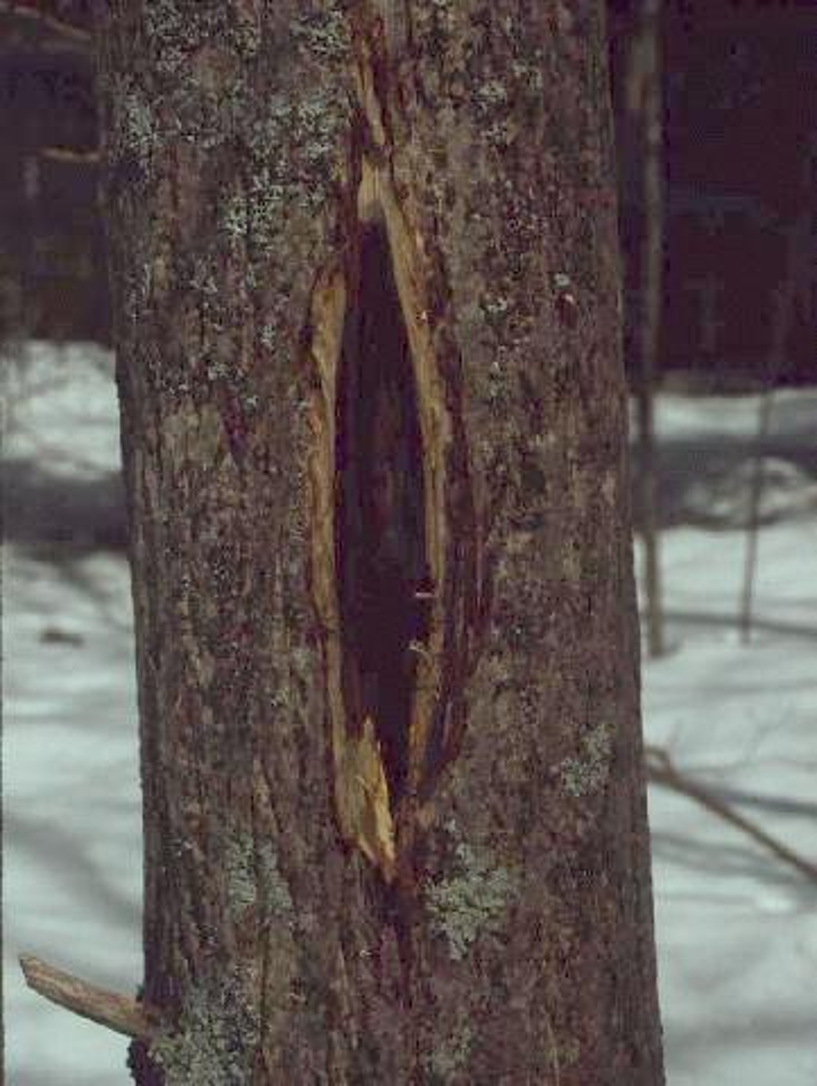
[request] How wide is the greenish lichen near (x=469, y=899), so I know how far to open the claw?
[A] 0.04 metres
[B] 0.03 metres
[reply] [A] 0.04 metres
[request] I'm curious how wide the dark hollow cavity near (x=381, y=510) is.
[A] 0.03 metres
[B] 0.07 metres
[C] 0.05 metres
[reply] [C] 0.05 metres
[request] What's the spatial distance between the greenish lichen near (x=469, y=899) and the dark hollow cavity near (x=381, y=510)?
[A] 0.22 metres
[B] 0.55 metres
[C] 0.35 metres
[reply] [A] 0.22 metres
